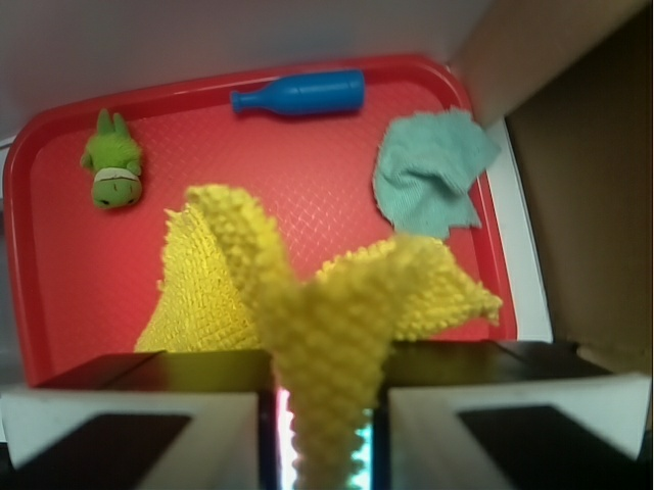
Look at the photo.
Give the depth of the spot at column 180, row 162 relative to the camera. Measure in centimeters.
Approximately 29.0 cm.

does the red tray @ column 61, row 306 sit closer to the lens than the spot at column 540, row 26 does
No.

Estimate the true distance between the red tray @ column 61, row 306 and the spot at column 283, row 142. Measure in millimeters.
Approximately 242 mm.

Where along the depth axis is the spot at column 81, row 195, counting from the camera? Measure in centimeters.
Approximately 28.7 cm.

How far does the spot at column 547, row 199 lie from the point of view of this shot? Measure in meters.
Approximately 0.276 m.

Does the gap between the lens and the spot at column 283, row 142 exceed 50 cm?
No.

